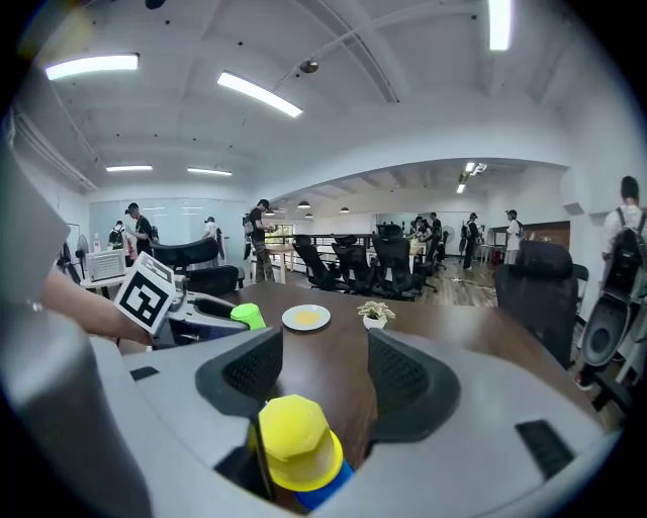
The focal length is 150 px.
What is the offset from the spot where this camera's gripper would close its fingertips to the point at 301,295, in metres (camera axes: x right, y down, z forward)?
(-0.095, 0.130, 0.560)

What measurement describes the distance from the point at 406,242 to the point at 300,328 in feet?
4.609

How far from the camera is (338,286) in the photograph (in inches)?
102.99

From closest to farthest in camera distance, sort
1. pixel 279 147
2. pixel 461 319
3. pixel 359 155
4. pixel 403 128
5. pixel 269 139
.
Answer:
pixel 461 319 → pixel 403 128 → pixel 359 155 → pixel 269 139 → pixel 279 147

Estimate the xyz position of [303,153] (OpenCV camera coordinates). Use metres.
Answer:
(-0.506, -2.478, 3.294)

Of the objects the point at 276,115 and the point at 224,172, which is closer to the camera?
the point at 276,115

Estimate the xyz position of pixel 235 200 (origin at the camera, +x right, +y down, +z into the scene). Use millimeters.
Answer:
(-3151, -1913, 4760)

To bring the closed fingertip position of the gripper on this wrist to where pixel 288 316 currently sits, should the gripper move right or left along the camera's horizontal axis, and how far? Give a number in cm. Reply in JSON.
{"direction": "left", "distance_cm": 11.1}

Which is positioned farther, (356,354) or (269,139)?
(269,139)

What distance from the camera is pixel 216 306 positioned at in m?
0.242

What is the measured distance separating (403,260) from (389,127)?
2.259 metres

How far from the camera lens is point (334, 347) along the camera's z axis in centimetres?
33.9

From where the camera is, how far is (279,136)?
3.216m

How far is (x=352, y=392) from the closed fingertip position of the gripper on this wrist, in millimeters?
226

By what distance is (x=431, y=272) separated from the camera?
2.131 metres

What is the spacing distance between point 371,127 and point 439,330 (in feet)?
10.298

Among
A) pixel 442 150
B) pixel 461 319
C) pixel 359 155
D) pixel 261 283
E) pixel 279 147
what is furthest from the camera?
pixel 279 147

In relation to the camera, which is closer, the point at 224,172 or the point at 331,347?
the point at 331,347

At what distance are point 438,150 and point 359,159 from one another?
1.336 metres

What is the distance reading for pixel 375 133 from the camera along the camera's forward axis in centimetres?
217.7

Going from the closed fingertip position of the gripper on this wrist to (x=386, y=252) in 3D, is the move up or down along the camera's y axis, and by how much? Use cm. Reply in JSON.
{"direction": "up", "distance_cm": 8.5}

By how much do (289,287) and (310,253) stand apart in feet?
3.973

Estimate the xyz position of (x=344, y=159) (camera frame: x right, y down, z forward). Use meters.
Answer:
(0.381, -1.862, 2.671)

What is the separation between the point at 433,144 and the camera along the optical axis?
1.673 m

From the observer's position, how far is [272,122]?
2.717m

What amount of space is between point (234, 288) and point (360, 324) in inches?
26.11

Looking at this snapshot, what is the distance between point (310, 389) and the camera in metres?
0.225
